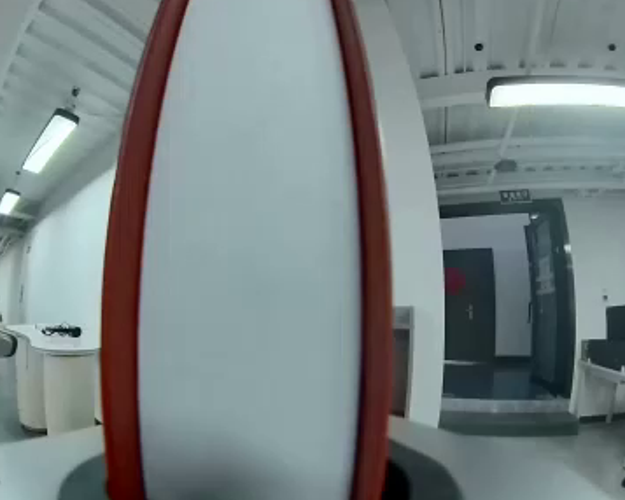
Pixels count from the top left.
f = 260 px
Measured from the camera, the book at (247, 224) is 0.05 m away.
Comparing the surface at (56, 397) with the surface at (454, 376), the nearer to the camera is the surface at (56, 397).
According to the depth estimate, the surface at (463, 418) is 2.49 m from the camera.
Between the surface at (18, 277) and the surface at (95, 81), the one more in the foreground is the surface at (95, 81).
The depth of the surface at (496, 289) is 3.13 m.
